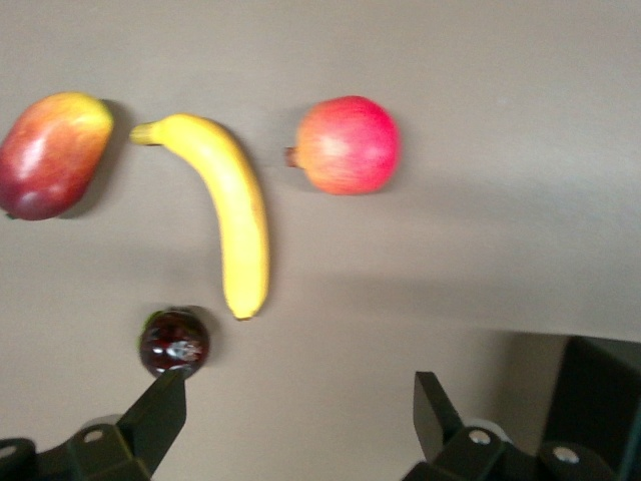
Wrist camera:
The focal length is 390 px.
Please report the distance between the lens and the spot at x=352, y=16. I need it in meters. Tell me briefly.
Along the camera's viewing axis, the spot at x=352, y=16 is 0.318 meters out.
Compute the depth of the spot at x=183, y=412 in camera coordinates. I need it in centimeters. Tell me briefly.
The spot at x=183, y=412 has a depth from the camera of 14.7 centimeters.
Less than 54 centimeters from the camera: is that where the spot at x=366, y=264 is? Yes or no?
Yes
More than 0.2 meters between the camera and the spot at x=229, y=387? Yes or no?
Yes
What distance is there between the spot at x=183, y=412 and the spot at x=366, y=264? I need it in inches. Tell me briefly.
The spot at x=366, y=264 lies at a distance from the spot at x=183, y=412 of about 9.1 inches.
